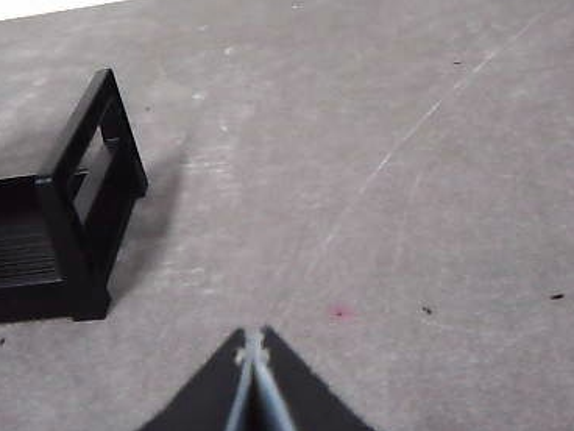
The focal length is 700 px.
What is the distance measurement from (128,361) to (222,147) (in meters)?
0.184

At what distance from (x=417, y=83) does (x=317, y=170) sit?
0.392 ft

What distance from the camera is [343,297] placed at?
1.038 feet

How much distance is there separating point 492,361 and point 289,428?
20.2cm

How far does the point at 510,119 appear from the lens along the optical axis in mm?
421

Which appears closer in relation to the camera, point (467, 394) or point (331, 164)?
point (467, 394)

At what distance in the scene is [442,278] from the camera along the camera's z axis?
1.041 ft

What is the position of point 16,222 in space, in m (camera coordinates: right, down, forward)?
(-0.158, 0.004, 0.404)

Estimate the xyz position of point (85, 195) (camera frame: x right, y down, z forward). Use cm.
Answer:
(-10.1, -1.0, 34.6)

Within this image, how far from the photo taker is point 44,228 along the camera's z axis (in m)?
0.393

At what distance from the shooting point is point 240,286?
1.095ft

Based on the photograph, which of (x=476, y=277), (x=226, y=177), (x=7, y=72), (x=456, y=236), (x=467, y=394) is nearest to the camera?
(x=467, y=394)

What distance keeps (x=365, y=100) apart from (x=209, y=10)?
274 mm

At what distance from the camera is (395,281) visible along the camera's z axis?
1.050 feet

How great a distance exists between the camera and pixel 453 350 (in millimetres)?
282

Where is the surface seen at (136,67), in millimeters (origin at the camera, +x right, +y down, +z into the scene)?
(-127, -125, 589)

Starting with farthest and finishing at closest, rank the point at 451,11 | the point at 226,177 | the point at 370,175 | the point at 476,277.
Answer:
the point at 451,11 → the point at 226,177 → the point at 370,175 → the point at 476,277

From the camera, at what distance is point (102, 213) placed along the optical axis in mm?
356

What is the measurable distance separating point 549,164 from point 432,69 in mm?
145

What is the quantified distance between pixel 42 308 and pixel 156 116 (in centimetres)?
20.9

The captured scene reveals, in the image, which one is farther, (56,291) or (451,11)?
(451,11)

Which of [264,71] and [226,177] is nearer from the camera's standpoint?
[226,177]

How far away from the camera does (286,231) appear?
0.364 m
